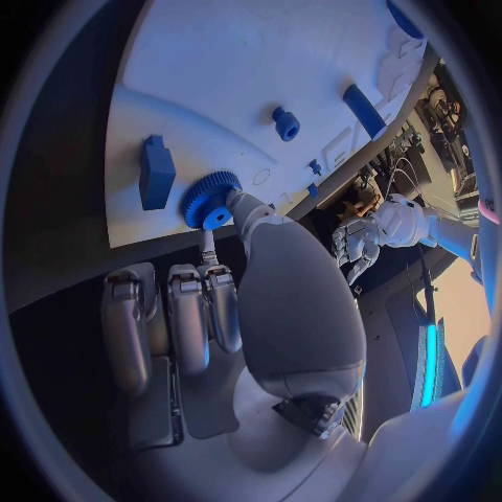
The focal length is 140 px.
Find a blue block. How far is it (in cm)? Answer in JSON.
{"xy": [157, 175], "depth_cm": 5.0}
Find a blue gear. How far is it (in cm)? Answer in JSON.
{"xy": [204, 204], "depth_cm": 11.4}
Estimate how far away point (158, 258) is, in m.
0.193
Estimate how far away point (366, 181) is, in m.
1.070
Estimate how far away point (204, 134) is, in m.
0.073
